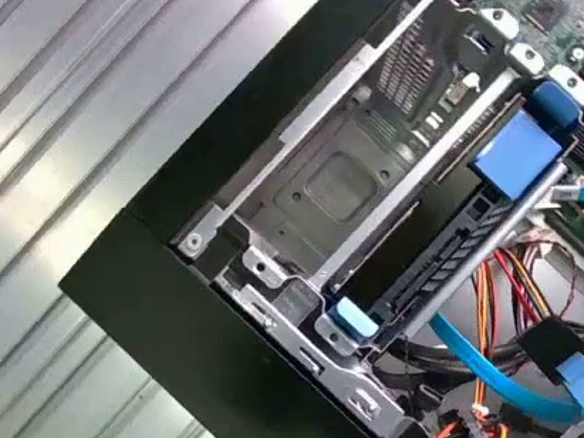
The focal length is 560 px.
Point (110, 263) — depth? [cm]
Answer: 18.9cm.
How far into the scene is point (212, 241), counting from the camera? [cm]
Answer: 19.3cm.
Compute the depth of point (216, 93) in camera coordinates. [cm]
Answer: 37.5cm.
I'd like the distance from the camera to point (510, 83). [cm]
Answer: 20.6cm.
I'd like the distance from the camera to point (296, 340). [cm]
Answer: 18.8cm.
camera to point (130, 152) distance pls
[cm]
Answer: 37.4cm.
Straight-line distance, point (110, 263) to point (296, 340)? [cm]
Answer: 6.7cm.
